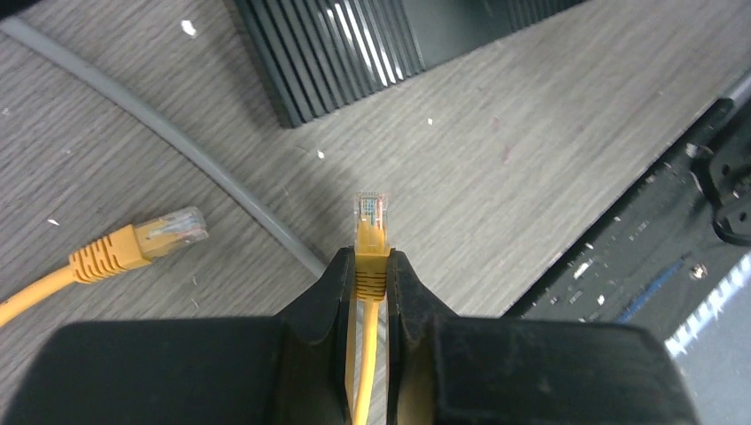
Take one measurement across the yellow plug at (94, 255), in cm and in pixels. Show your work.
Actual size ≈ 1.3 cm
Edges: (89, 243), (104, 277)
Size in the image = √((104 - 89)² + (277 - 243)²) = 37 px
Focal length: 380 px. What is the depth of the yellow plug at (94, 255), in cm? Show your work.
Distance from the camera = focal length · actual size / size in the image = 380 · 1.3 / 37 = 13.4 cm
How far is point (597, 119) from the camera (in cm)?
19.5
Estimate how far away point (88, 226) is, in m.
0.133
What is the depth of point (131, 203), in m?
0.136
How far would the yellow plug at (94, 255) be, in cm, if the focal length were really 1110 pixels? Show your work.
Distance from the camera = focal length · actual size / size in the image = 1110 · 1.3 / 37 = 39.0 cm
